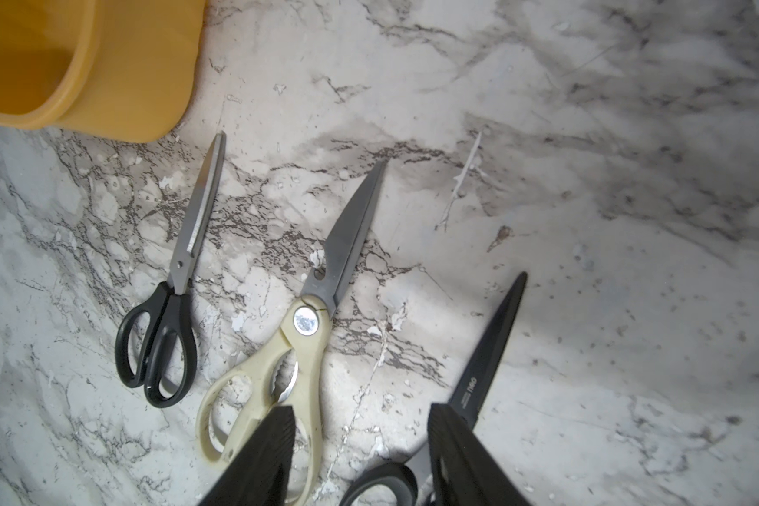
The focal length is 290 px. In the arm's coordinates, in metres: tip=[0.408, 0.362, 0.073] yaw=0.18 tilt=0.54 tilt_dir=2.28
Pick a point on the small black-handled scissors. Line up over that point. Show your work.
Small black-handled scissors: at (166, 306)
Where the gripper would land: (385, 364)
Error right in the picture ≈ -0.136 m
Error up in the picture ≈ 0.021 m
Picture right, in the arm's axes = (cos(yaw), sin(yaw)) = (cos(0.18), sin(0.18)) = (0.984, 0.179)
Picture up, in the arm's axes = (-sin(yaw), cos(yaw)) = (-0.179, 0.984)
Move = error right × picture right + error up × picture up = -0.136 × (0.984, 0.179) + 0.021 × (-0.179, 0.984) = (-0.138, -0.004) m
New position = tip + move = (0.408, 0.362) + (-0.138, -0.004) = (0.270, 0.358) m
Distance to move = √((-0.138)² + (-0.004)²) = 0.138 m
Already lined up (within 0.02 m)? 0.138 ≥ 0.02, so no
